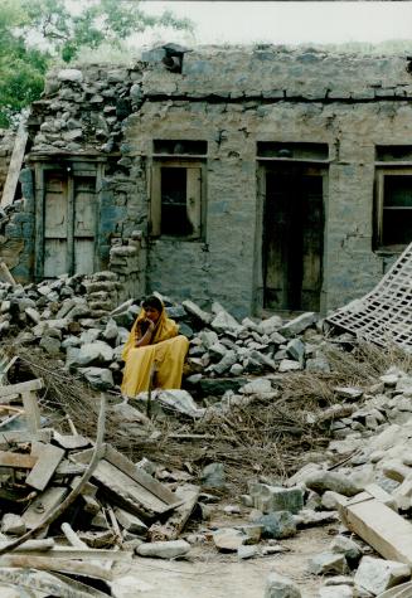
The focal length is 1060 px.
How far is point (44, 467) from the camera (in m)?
6.621
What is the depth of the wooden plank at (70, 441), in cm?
714.8
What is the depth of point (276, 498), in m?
7.234
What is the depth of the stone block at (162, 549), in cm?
643.4
